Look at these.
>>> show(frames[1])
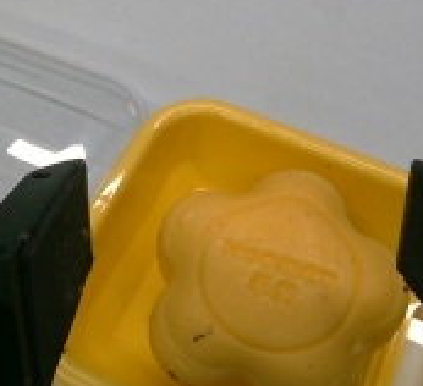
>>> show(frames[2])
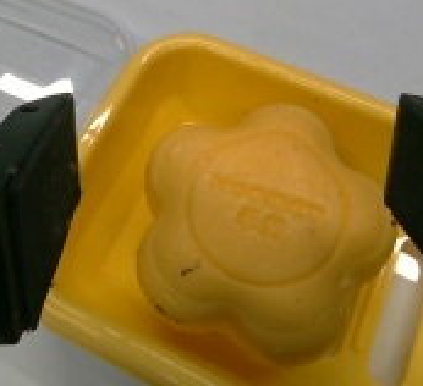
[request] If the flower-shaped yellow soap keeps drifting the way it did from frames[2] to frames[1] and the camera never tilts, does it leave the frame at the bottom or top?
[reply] bottom
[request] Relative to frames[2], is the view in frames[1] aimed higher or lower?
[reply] higher
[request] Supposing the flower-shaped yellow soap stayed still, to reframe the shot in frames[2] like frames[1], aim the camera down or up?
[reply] up
